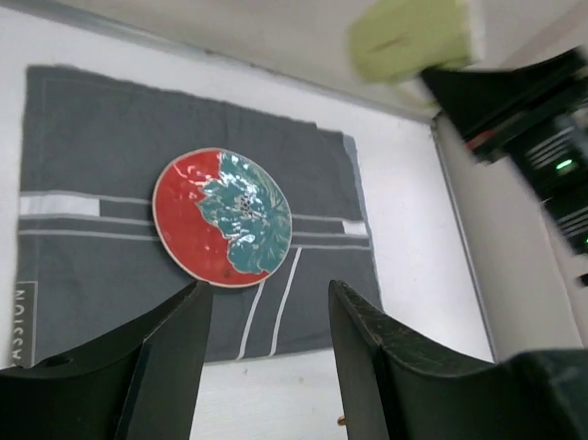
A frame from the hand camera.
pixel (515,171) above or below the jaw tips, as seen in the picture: Above.
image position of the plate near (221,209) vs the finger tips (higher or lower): Higher.
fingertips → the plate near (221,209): 45cm.
